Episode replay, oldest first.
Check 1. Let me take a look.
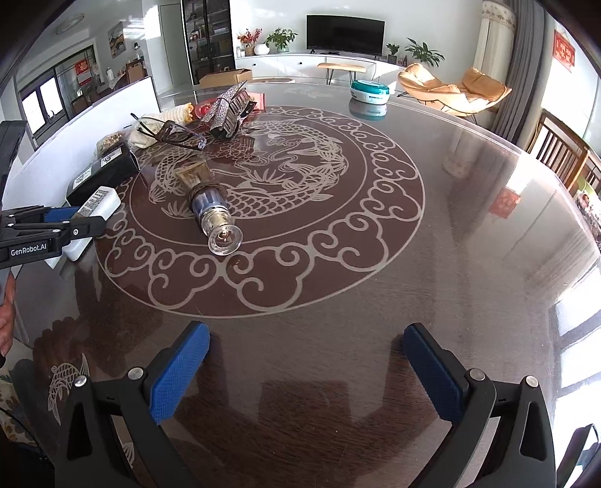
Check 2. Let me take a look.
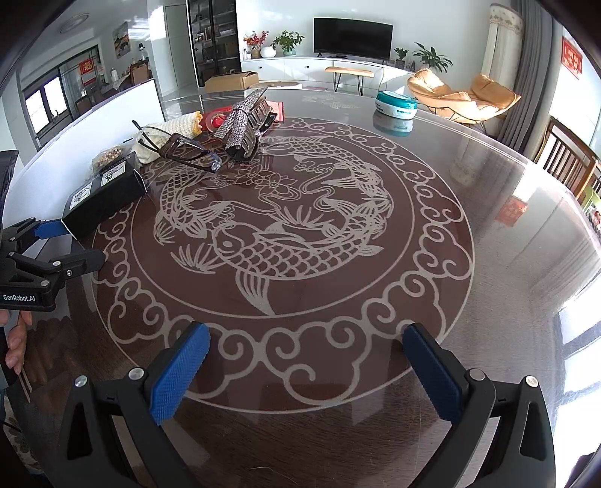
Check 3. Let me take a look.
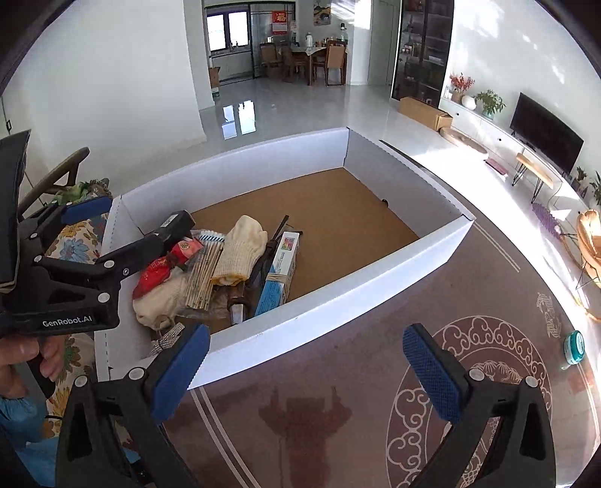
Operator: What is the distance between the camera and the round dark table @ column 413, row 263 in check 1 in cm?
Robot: Approximately 14.0 cm
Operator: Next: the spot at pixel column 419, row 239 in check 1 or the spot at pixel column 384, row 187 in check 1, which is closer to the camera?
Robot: The spot at pixel column 419, row 239 in check 1
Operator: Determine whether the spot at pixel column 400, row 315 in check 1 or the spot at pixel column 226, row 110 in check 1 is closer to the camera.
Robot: The spot at pixel column 400, row 315 in check 1
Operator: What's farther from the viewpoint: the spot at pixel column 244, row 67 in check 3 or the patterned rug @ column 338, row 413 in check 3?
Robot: The spot at pixel column 244, row 67 in check 3
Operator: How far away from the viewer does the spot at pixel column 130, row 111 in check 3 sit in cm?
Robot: Approximately 117.5 cm
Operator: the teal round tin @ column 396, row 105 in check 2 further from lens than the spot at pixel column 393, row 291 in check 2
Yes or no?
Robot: Yes
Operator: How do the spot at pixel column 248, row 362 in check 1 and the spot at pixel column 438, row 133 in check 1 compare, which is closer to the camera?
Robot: The spot at pixel column 248, row 362 in check 1
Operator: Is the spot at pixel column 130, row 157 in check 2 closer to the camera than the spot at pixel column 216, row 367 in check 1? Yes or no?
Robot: No
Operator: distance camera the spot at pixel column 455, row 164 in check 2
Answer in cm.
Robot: Approximately 22.5 cm
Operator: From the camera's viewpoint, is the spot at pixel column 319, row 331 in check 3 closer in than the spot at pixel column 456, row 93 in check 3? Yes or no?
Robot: Yes
